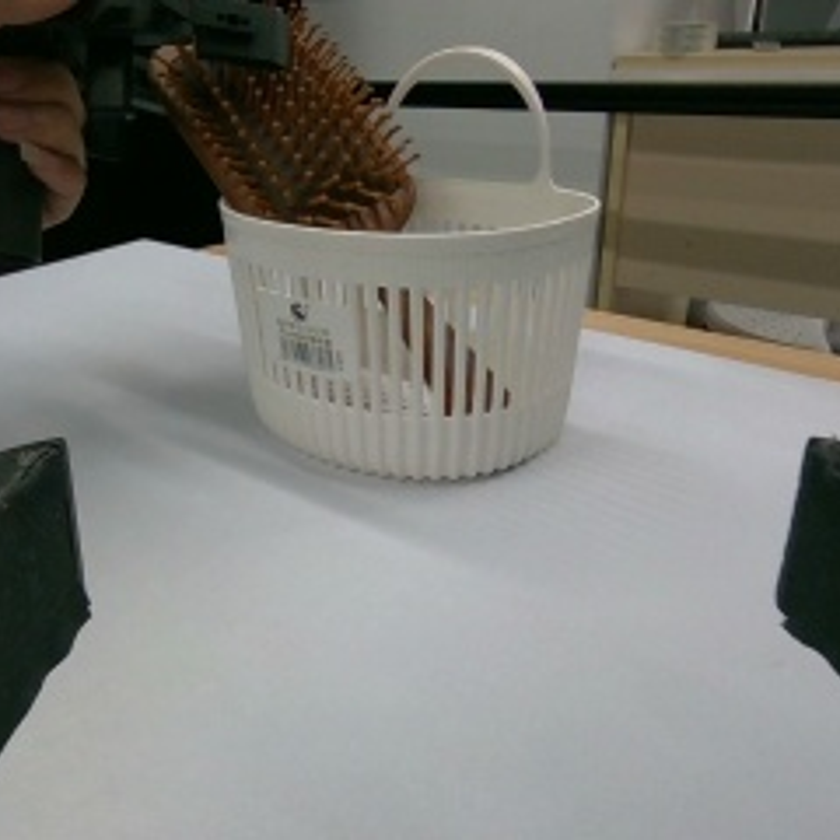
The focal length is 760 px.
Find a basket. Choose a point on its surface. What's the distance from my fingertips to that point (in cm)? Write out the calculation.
Where the fingertips would meet: pixel (422, 463), depth ≈ 11.2 cm
Basket: pixel (418, 330), depth ≈ 27.3 cm
Forward = object depth - fingertip depth = 27.3 - 11.2 = 16.1 cm
Right of the fingertips ≈ 1.1 cm
Down from the fingertips ≈ -3.8 cm
Straight-line distance = √(forward² + right² + down²) = √(16.1² + 1.1² + (-3.8)²) = 16.6 cm
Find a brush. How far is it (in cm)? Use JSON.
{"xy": [299, 134], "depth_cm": 33.8}
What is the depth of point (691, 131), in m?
1.309
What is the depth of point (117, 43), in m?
0.306
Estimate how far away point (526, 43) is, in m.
1.407
